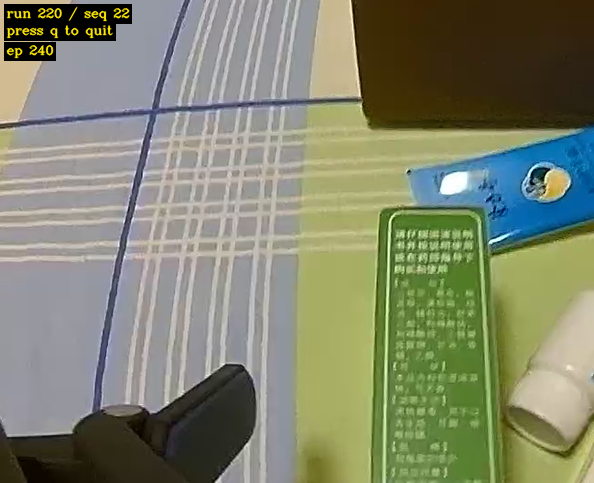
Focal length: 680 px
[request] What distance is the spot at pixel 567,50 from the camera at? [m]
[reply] 0.231
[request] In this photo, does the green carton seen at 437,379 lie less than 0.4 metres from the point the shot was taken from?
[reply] Yes
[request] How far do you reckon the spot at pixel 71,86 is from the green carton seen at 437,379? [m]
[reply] 0.248
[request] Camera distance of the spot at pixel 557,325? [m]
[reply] 0.200
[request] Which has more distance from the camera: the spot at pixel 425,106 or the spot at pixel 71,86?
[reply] spot at pixel 71,86
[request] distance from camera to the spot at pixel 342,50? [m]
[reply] 0.310
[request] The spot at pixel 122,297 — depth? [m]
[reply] 0.258
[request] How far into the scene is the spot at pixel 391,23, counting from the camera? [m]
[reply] 0.234
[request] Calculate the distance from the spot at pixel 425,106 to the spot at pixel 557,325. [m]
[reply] 0.111
